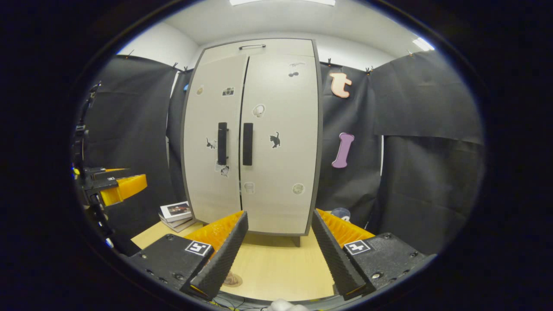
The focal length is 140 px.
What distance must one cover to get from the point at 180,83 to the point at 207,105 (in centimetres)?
82.8

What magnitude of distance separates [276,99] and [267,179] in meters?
0.219

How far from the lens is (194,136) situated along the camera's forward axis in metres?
0.329

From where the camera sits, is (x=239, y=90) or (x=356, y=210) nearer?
(x=239, y=90)

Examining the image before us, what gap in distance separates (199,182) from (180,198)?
0.564 metres

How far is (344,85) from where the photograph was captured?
2.386 ft

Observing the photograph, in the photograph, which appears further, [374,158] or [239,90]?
[374,158]

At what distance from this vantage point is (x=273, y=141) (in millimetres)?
317

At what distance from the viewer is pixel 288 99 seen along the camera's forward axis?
0.993 ft

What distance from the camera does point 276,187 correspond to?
1.086 ft

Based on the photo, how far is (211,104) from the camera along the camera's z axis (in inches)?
12.26

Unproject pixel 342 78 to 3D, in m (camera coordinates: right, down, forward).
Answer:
(0.450, -0.627, 0.723)

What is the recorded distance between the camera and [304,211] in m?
0.338

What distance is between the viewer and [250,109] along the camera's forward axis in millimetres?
307

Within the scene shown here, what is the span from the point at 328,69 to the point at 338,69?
8.2cm

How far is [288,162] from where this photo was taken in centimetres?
32.4

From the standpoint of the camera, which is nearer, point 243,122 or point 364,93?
point 243,122

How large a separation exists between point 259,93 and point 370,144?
0.767 meters

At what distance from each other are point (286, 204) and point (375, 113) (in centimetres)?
86.5

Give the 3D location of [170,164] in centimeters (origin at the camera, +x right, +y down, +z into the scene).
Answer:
(-68.4, 4.2, 69.1)

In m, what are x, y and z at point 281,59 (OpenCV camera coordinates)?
(0.011, -0.309, 0.285)
